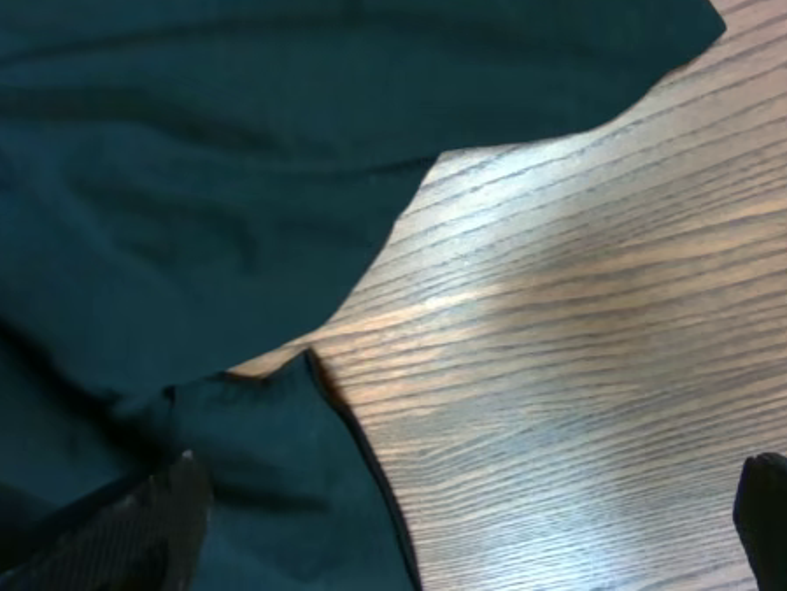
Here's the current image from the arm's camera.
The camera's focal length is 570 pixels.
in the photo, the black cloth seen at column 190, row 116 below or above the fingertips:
above
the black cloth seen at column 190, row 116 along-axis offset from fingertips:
218 mm
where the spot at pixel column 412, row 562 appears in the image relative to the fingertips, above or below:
below
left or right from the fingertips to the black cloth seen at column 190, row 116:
left
